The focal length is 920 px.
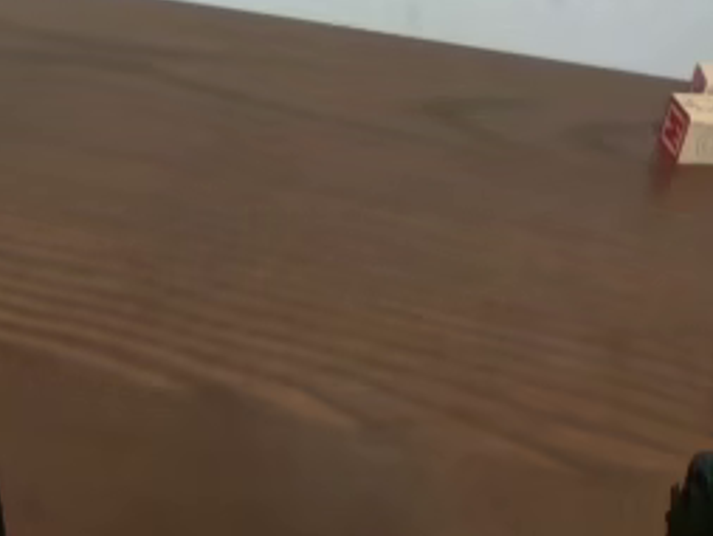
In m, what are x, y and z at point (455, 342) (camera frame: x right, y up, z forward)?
(0.039, -0.029, 0.370)

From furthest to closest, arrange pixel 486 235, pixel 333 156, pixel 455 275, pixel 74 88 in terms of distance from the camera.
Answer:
pixel 74 88, pixel 333 156, pixel 486 235, pixel 455 275

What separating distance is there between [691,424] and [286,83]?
30.0 centimetres

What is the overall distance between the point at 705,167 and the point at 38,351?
360 millimetres

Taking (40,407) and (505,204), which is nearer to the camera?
(40,407)

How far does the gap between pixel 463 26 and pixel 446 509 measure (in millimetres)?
372

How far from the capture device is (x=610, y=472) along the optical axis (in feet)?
1.068

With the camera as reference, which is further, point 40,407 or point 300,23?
point 300,23

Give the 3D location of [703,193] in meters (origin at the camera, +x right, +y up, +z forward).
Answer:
(0.182, 0.040, 0.481)

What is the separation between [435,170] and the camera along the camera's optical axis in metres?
0.474

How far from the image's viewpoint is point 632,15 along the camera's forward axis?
1.865 feet

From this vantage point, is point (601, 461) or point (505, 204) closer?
point (601, 461)

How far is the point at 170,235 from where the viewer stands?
0.408 m

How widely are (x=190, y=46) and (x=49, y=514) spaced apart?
350 millimetres

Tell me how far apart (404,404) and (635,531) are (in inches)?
3.46

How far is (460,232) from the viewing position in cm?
43.2

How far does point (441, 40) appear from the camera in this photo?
60.3 centimetres

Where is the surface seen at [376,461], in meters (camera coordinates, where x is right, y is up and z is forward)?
(0.007, -0.065, 0.320)

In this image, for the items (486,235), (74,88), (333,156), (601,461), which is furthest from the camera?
(74,88)

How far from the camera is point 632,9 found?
0.566 metres

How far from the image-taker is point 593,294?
404mm

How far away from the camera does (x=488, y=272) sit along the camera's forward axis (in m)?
0.410

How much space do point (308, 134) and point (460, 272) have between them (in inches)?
5.23
